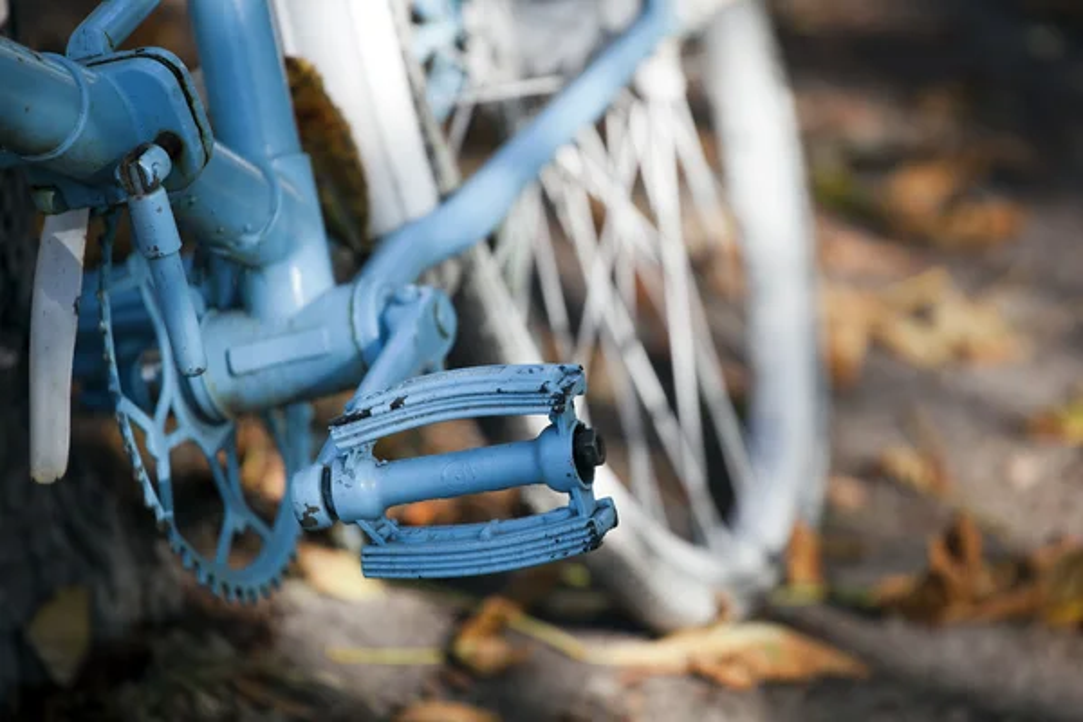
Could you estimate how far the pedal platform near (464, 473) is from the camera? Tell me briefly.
Approximately 0.714m.
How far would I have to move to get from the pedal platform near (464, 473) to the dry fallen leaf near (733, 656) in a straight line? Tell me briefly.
I get 0.415m.
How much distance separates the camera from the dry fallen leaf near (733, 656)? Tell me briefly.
1.095m.
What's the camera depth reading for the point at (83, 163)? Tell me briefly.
Around 0.718m.
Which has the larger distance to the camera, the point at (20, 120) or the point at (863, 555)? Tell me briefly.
That would be the point at (863, 555).
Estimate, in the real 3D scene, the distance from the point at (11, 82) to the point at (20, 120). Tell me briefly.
About 0.013m apart.
